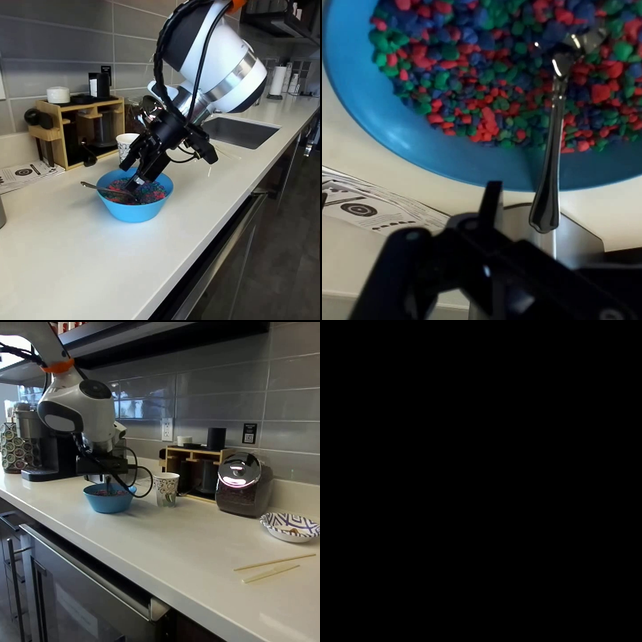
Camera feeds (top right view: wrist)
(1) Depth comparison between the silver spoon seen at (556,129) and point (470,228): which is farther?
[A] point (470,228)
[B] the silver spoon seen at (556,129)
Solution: B
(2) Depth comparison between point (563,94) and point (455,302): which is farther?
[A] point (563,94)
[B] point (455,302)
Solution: B
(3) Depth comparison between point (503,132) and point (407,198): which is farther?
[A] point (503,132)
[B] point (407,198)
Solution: B
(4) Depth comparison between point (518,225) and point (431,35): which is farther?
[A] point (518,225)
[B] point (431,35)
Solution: A
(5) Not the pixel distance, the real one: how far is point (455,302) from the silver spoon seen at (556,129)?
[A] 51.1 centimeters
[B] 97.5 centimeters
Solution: A
